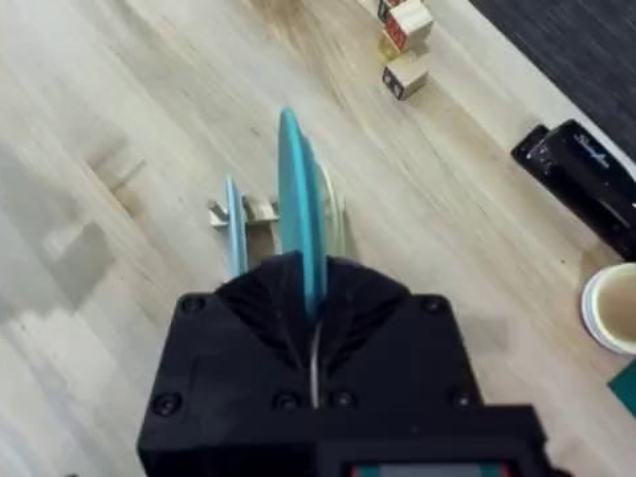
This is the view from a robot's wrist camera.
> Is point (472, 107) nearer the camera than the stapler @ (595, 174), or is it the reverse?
The stapler @ (595, 174)
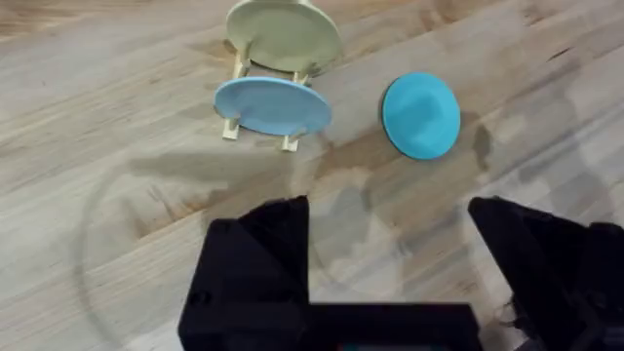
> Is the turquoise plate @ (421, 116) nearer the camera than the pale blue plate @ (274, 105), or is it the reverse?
The pale blue plate
